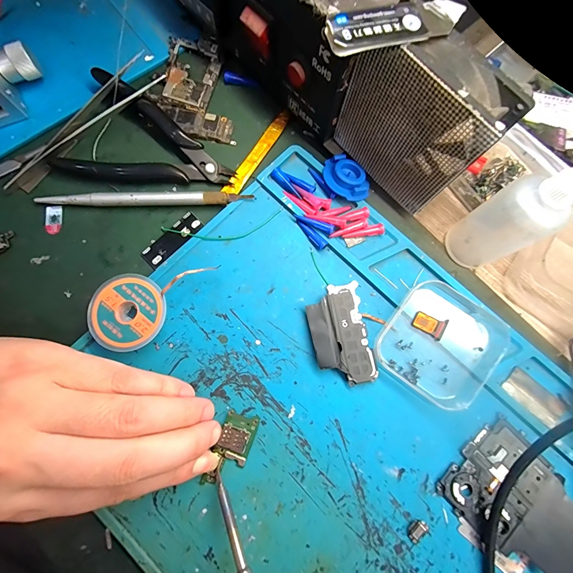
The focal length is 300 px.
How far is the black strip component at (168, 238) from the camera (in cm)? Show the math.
Opposite edges: (145, 261), (197, 217)
Actual size ≈ 4.5 cm
Apparent size = sqrt((197 - 145)^2 + (261 - 217)^2) = 68 px
Distance = focal length * actual size / apparent size = 300 * 4.5 / 68 = 19.9 cm
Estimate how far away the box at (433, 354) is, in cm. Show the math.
Opposite edges: (393, 313), (488, 379)
Actual size ≈ 7.2 cm
Apparent size = sqrt((488 - 393)^2 + (379 - 313)^2) = 116 px
Distance = focal length * actual size / apparent size = 300 * 7.2 / 116 = 18.6 cm
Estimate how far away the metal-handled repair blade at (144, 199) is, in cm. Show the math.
Opposite edges: (34, 198), (252, 198)
Actual size ≈ 14.8 cm
Apparent size = 252 - 34 = 218 px
Distance = focal length * actual size / apparent size = 300 * 14.8 / 218 = 20.4 cm
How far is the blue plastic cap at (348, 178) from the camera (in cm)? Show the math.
Opposite edges: (345, 155), (345, 199)
Actual size ≈ 3.0 cm
Apparent size = 199 - 155 = 44 px
Distance = focal length * actual size / apparent size = 300 * 3.0 / 44 = 20.5 cm
